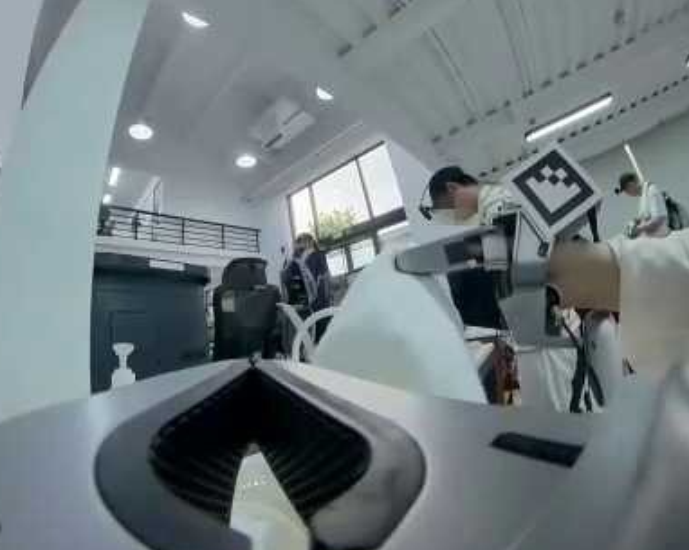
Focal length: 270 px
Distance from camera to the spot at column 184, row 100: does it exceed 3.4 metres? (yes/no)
Yes.

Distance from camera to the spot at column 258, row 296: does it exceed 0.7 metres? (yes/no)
Yes.

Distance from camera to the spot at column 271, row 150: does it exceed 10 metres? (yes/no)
No.

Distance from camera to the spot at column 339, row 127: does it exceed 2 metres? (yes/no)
Yes.

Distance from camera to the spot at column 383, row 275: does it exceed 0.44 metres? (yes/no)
No.

